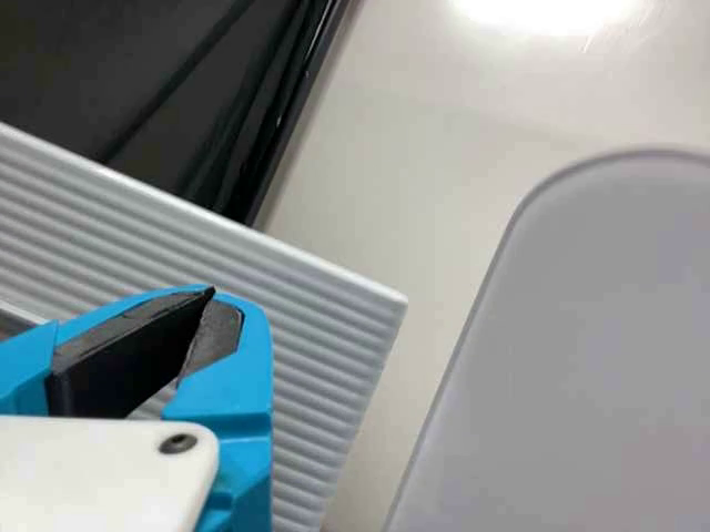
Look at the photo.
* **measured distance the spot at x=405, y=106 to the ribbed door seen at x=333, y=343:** 0.734 meters
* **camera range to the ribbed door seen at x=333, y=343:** 0.272 meters
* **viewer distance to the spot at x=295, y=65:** 0.981 meters
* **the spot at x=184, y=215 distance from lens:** 0.250 meters
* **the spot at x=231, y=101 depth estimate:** 0.921 meters
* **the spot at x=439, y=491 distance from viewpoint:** 0.167 meters
